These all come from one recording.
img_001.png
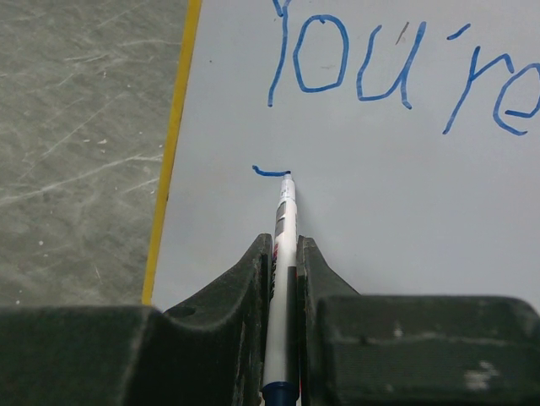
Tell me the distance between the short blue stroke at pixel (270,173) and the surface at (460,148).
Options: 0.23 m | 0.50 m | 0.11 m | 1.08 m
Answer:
0.11 m
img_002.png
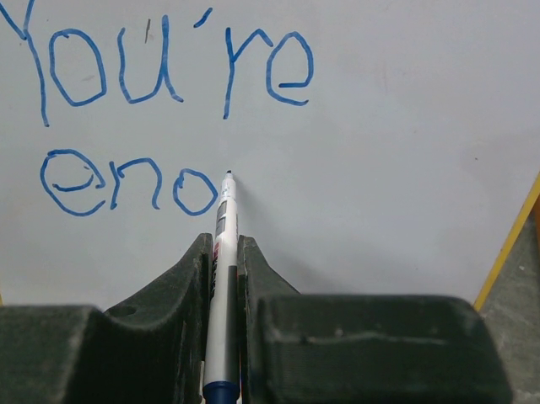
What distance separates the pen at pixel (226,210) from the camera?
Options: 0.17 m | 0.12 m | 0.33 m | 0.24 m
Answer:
0.17 m
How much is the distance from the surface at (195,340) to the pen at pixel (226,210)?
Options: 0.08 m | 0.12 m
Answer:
0.08 m
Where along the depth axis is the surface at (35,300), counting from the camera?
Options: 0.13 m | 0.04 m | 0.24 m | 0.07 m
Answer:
0.24 m
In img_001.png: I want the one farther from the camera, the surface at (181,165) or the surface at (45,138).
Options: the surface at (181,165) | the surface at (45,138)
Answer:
the surface at (45,138)
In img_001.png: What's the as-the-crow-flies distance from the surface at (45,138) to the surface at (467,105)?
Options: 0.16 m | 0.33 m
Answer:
0.33 m
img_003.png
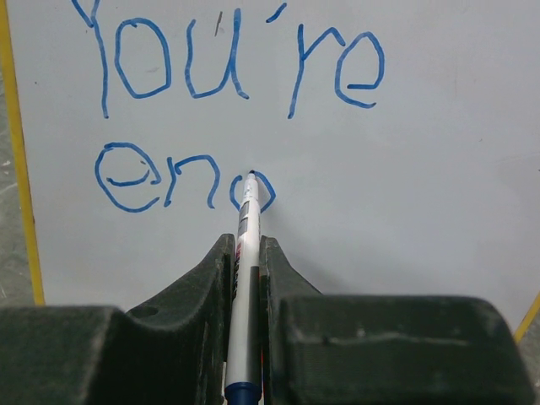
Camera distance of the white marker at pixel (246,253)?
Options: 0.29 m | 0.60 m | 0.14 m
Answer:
0.14 m
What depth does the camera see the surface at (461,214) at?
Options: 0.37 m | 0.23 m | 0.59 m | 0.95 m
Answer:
0.23 m
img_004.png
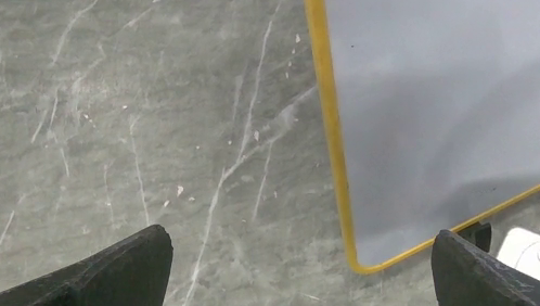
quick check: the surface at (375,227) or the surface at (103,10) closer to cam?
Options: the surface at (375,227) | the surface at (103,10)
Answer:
the surface at (375,227)
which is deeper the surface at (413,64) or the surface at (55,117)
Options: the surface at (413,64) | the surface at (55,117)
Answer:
the surface at (55,117)
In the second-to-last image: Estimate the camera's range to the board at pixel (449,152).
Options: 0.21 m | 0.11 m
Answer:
0.21 m
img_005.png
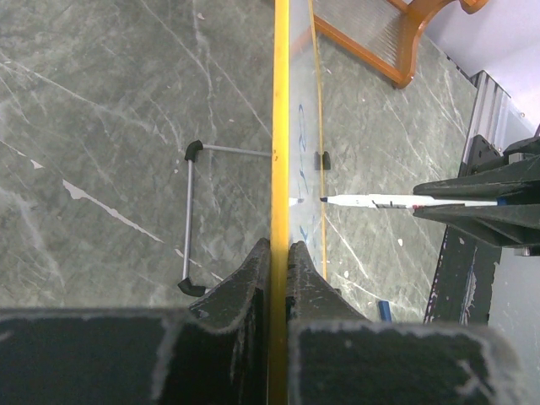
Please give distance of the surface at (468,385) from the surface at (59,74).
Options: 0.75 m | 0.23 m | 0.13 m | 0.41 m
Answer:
0.41 m
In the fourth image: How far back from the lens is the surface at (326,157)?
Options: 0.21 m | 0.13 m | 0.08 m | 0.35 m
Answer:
0.35 m
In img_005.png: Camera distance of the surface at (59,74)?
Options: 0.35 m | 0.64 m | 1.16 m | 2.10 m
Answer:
0.35 m
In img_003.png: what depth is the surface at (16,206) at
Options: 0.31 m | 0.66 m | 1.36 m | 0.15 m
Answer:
0.31 m
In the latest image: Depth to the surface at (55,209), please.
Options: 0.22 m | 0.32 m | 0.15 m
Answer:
0.32 m
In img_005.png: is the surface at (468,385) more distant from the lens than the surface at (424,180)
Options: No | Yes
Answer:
No
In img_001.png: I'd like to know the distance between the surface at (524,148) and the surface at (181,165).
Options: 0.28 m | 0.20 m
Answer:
0.20 m
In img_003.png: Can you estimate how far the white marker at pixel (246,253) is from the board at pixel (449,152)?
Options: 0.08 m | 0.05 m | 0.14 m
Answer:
0.14 m
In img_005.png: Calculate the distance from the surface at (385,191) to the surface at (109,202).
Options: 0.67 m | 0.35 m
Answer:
0.35 m
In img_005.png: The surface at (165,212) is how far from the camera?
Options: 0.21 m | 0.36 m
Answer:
0.36 m
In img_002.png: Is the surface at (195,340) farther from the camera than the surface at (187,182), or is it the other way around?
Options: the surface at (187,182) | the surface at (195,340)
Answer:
the surface at (187,182)
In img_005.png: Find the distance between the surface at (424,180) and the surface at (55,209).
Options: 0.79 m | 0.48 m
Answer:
0.48 m
